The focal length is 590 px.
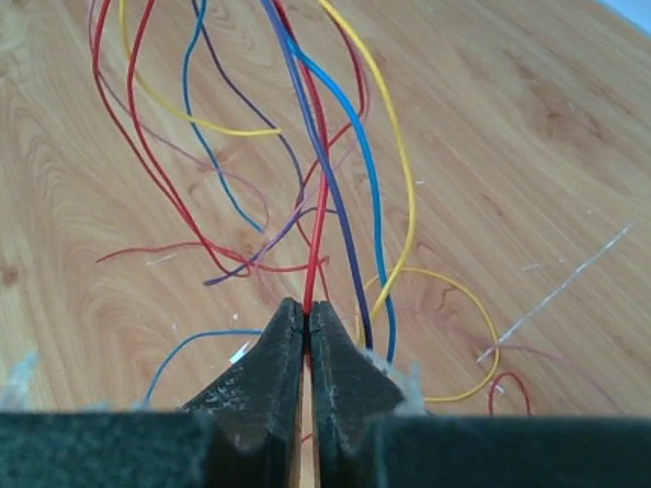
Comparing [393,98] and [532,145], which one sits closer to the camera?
[532,145]

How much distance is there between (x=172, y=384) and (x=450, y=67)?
36.4cm

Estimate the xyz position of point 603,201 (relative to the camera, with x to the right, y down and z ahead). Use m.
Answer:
(0.208, -0.032, 0.444)

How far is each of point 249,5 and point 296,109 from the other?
0.519 ft

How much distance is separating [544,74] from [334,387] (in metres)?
0.507

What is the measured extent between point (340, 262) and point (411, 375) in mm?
93

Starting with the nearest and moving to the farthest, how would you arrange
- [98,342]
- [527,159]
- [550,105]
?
1. [98,342]
2. [527,159]
3. [550,105]

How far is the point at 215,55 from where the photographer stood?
538 millimetres

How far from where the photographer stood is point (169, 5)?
580mm

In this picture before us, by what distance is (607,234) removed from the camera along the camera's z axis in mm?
426

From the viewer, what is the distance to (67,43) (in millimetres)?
546

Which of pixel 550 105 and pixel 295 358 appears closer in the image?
pixel 295 358

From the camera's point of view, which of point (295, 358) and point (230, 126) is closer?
point (295, 358)

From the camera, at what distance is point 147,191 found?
1.459ft

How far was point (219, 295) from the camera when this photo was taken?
0.395 metres

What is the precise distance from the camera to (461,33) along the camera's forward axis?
1.830 ft

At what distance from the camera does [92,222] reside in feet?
1.402

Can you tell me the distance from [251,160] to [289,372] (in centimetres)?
38.0

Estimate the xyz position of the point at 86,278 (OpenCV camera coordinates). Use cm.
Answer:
(-16.5, 2.4, 40.0)

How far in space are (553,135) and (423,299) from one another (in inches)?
7.71

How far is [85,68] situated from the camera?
20.67 inches

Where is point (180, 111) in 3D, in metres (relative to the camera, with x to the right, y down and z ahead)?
(-0.123, -0.113, 0.493)

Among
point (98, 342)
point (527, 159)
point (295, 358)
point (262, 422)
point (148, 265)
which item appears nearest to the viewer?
point (262, 422)
